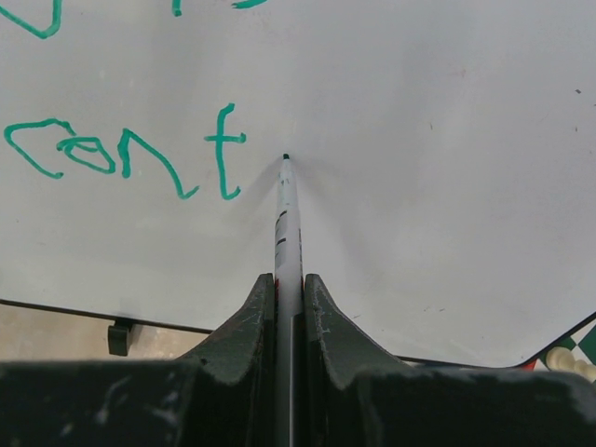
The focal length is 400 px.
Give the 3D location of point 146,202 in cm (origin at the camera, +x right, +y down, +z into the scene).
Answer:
(-7.8, -1.1, 20.9)

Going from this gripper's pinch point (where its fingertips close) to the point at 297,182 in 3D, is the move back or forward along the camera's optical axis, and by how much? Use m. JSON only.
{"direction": "forward", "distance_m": 0.047}

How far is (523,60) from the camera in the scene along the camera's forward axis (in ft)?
0.49

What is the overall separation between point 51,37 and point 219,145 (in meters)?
0.07

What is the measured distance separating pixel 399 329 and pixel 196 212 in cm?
17.1

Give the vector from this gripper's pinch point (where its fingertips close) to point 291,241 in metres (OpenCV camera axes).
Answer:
(-0.001, -0.015, 0.001)

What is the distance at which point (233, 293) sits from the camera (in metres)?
0.27

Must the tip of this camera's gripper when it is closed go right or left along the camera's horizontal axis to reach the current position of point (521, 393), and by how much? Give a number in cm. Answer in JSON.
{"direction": "right", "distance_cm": 1.9}

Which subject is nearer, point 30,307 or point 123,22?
point 123,22

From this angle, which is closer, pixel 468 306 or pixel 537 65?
pixel 537 65

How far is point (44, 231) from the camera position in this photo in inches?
8.93

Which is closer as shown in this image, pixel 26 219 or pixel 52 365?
pixel 52 365

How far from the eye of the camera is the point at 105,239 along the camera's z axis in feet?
0.76

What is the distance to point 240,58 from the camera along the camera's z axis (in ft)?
0.50

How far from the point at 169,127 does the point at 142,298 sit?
142mm

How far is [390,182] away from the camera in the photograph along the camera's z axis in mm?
193

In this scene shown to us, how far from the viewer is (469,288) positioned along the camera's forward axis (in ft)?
0.83

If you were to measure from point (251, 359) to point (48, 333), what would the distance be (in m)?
0.30

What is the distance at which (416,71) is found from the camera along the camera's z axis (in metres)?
0.15

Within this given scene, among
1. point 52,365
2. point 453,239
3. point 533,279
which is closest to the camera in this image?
point 52,365

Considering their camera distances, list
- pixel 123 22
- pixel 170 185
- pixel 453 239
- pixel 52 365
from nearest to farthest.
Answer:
pixel 52 365 → pixel 123 22 → pixel 170 185 → pixel 453 239

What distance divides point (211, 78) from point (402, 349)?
246 mm

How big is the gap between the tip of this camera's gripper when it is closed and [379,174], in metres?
0.07

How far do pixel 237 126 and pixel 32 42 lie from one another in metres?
0.08

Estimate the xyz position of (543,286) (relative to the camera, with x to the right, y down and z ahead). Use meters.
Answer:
(0.154, 0.039, 0.248)

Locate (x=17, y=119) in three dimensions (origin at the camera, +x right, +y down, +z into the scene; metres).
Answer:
(-0.122, -0.045, 0.175)

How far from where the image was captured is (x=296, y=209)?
0.17 metres
